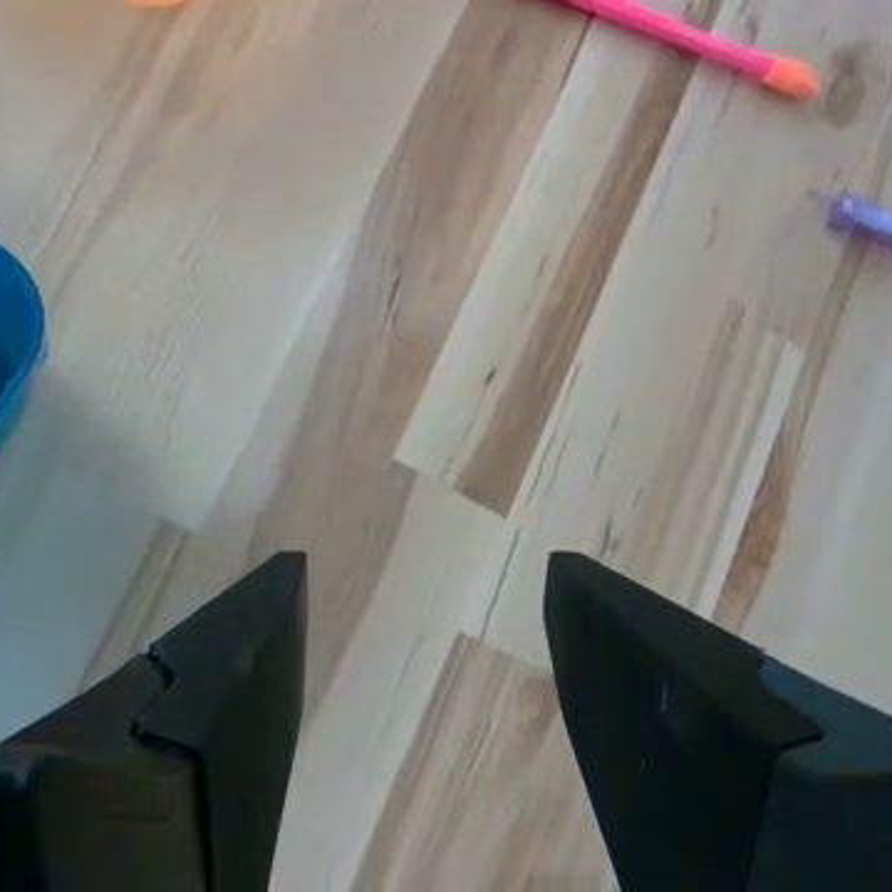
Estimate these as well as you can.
(1) If the robot collected items in top-down order as shown in the photo, which of the pink pencil located at (x=784, y=73) or the purple pen located at (x=861, y=214) would be collected earlier?
Solution: the pink pencil
(2) Would rotating the camera to the right push the pink pencil located at (x=784, y=73) further from the centre of view?
Solution: no
(3) If y counts upward from the bottom of the image, does min(y of the pink pencil located at (x=784, y=73), y of the purple pen located at (x=861, y=214)) equal the y of the pink pencil located at (x=784, y=73)?
Solution: no
